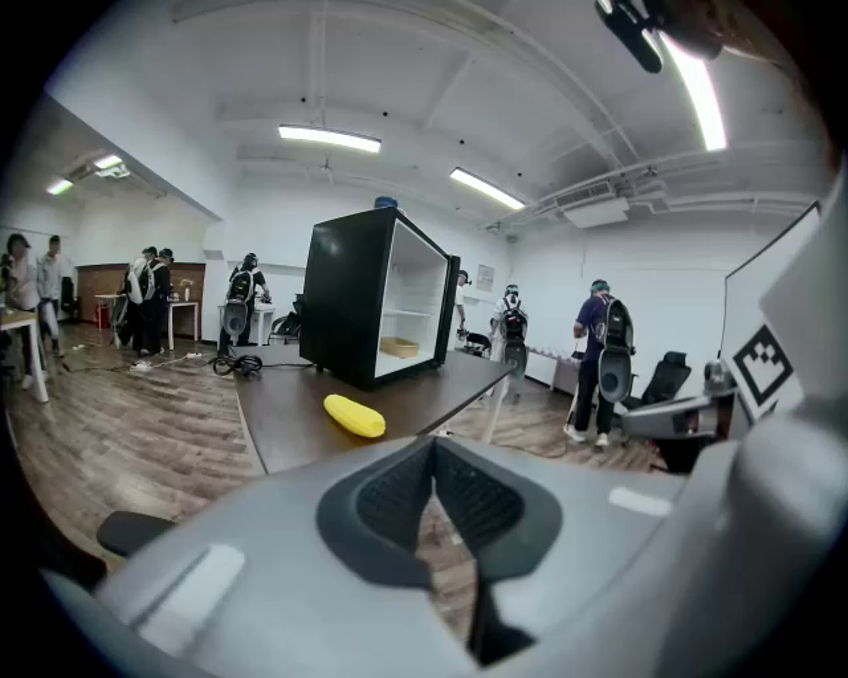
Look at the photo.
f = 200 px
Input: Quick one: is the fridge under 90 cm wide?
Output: yes
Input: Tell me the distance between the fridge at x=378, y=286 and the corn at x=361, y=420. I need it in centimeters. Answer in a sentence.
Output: The 3D distance between the fridge at x=378, y=286 and the corn at x=361, y=420 comes to 31.8 cm.
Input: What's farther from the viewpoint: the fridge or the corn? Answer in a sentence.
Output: Between the fridge and the corn, the one lying at greater depth is the fridge.
